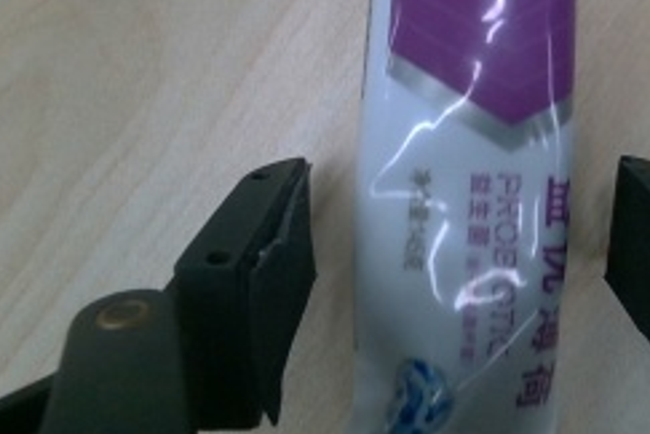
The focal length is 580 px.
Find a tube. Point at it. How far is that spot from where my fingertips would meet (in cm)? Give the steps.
Where the fingertips would meet: pixel (456, 202), depth ≈ 11.4 cm
Tube: pixel (469, 175), depth ≈ 9.3 cm
Forward = object depth - fingertip depth = 9.3 - 11.4 = -2.1 cm
Right of the fingertips ≈ 0.0 cm
Down from the fingertips ≈ -0.6 cm
Total distance = √(forward² + right² + down²) = √((-2.1)² + 0.0² + (-0.6)²) = 2.2 cm
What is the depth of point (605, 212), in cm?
11.6
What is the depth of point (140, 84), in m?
0.118
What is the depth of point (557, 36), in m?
0.092
